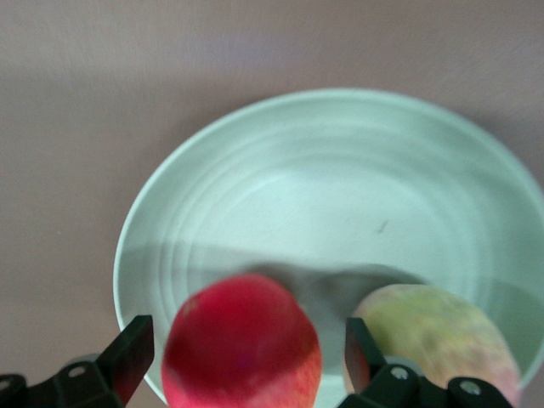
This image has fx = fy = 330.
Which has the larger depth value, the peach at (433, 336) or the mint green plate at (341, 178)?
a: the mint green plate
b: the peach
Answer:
a: the mint green plate
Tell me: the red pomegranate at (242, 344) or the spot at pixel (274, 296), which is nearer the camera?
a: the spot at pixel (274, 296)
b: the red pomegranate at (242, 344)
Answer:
b: the red pomegranate at (242, 344)
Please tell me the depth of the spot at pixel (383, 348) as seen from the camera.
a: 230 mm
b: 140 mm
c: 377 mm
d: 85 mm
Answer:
b: 140 mm
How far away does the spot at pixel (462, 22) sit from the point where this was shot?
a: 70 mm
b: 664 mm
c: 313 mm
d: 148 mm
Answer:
d: 148 mm
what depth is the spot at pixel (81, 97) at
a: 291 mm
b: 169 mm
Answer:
b: 169 mm
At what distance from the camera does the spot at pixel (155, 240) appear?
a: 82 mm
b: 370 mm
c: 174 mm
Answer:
c: 174 mm
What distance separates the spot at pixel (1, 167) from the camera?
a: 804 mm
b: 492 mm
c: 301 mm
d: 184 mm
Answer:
d: 184 mm
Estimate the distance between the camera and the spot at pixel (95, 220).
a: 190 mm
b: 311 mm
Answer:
a: 190 mm
